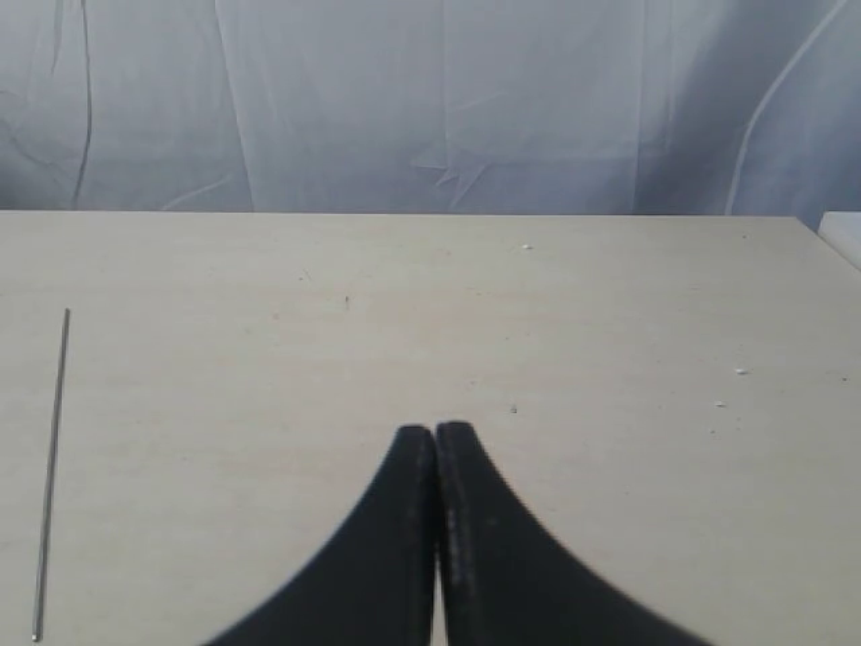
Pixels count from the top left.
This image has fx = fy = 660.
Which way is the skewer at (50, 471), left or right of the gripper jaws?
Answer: left
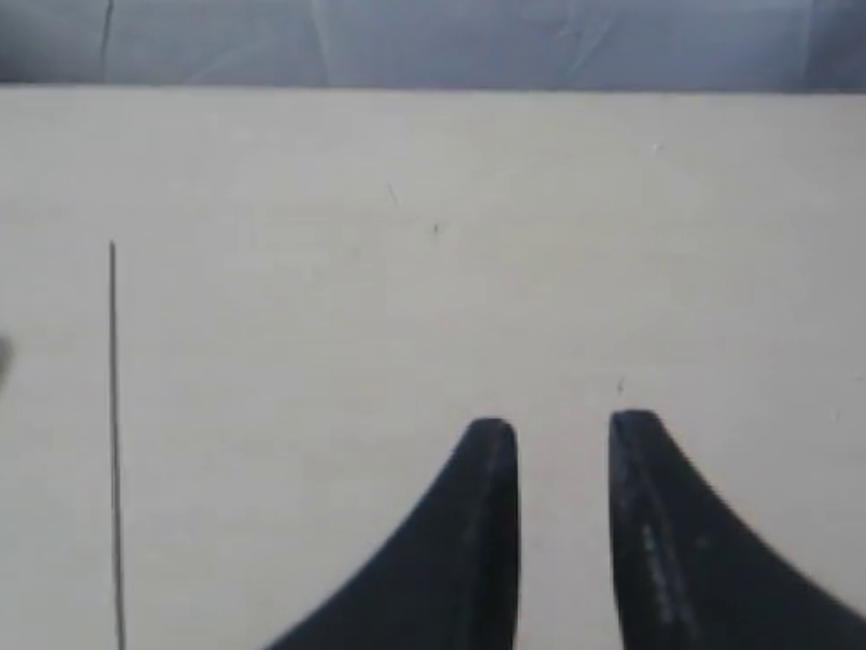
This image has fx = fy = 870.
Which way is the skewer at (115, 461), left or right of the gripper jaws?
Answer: left
